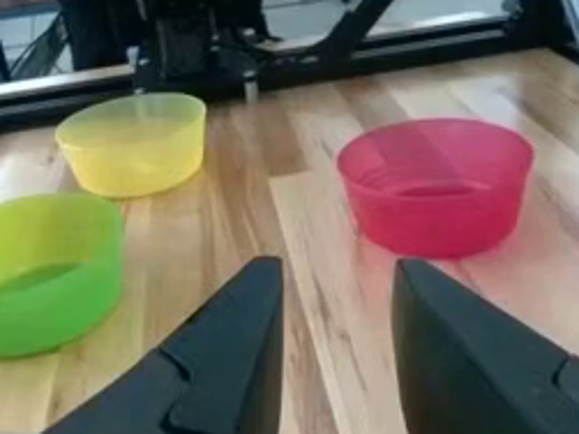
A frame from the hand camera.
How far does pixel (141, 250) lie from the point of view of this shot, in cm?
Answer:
49.0 centimeters
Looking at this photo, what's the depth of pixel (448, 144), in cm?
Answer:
51.2 centimeters
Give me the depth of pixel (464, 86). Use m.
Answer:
0.692 meters
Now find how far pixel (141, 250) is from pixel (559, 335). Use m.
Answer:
0.261 meters
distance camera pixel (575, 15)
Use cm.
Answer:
70.7 centimeters
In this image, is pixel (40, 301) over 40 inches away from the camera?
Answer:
no
